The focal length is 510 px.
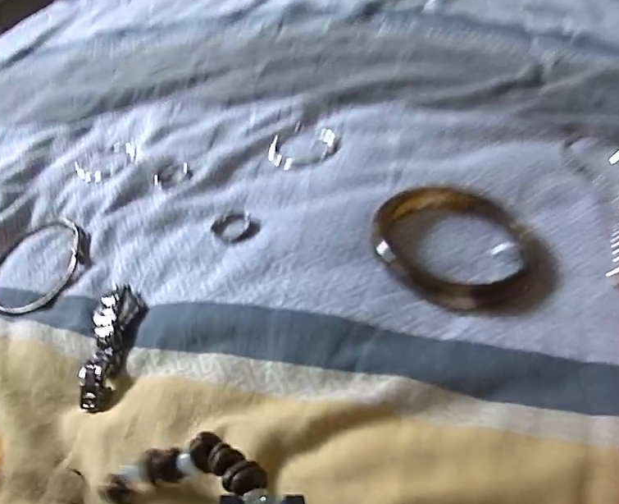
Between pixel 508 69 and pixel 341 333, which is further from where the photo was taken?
pixel 508 69

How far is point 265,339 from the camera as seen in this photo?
191 mm

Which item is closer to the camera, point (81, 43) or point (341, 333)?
point (341, 333)

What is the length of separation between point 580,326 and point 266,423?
0.431ft

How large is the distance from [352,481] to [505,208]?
157 millimetres

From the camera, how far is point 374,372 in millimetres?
175

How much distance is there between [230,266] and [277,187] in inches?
2.42

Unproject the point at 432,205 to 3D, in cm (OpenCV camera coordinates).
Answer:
(6.0, -2.4, 24.4)

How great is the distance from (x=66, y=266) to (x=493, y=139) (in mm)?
254

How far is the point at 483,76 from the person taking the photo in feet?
1.171

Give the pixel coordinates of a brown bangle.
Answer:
(462,261)

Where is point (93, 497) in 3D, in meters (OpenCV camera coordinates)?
(-0.074, 0.082, 0.146)

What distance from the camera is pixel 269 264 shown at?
0.222 m

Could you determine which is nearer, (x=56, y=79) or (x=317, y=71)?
(x=317, y=71)

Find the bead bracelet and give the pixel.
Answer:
(220, 462)

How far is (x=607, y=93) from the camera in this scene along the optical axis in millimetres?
340

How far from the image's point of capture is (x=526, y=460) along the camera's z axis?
0.467 feet

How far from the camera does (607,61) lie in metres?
0.394

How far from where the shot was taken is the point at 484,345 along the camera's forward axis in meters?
0.181
